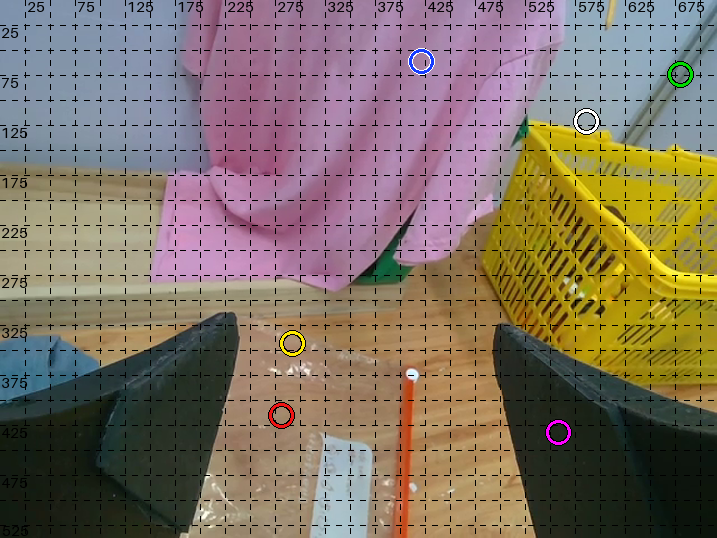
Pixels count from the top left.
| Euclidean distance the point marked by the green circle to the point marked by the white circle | 18 centimeters |
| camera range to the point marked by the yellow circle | 53 centimeters |
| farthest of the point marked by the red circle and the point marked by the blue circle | the point marked by the red circle |
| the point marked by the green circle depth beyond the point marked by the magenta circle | 71 centimeters |
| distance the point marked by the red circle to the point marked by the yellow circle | 9 centimeters |
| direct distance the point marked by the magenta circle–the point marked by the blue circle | 38 centimeters |
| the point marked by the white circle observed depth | 86 centimeters |
